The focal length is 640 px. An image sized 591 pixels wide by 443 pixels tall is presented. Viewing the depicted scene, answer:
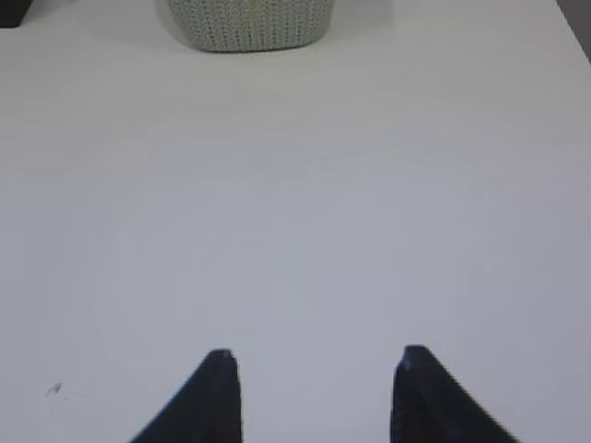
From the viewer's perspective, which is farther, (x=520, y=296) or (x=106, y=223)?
(x=106, y=223)

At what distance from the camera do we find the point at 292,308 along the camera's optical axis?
0.38 meters

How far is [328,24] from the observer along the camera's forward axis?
55.1cm

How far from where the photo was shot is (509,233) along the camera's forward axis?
0.41 meters

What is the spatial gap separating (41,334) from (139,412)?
8.0cm

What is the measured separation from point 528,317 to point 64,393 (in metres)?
0.27

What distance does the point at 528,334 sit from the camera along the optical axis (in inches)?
14.41

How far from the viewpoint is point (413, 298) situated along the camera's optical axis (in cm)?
38.4

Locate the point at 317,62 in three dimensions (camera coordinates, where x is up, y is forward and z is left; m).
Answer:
(0.132, 0.536, -0.019)

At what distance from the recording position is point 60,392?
0.35 m

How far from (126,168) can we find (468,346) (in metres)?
0.26

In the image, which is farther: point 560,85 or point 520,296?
point 560,85

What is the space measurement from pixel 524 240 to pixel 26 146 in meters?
0.36

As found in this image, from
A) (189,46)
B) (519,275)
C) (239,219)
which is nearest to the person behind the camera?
(519,275)

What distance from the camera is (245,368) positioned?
359mm

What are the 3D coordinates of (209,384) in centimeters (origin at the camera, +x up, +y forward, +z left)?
(-2.6, 10.1, 1.3)

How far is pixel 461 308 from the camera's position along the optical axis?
0.38 m

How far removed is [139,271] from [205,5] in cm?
22.2

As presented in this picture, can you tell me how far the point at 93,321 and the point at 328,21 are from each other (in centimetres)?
31.7

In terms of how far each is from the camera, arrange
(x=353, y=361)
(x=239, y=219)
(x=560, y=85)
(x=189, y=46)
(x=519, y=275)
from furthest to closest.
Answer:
(x=189, y=46) → (x=560, y=85) → (x=239, y=219) → (x=519, y=275) → (x=353, y=361)

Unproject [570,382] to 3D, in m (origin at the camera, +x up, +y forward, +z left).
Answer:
(-0.088, 0.346, -0.150)

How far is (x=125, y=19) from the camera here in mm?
582

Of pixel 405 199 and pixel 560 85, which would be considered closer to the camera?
pixel 405 199
